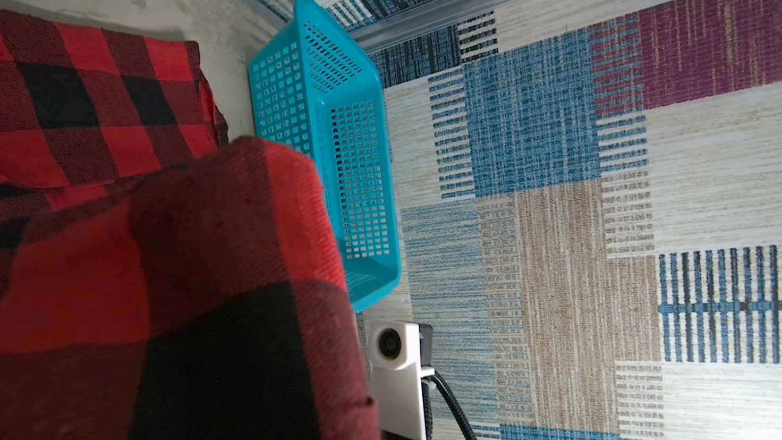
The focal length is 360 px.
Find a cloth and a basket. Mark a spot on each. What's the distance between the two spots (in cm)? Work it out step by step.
Cloth: at (27, 108), depth ≈ 23.8 cm
Basket: at (304, 71), depth ≈ 39.3 cm
Gap across the image ≈ 18.5 cm
Depth gap = 39.3 − 23.8 = 15.5 cm
Straight-line distance = √(gap across the image² + depth gap²) = √(18.5² + 15.5²) = 24.1 cm
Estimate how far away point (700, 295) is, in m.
0.528
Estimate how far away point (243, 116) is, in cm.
44.7
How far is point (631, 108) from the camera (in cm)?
53.0
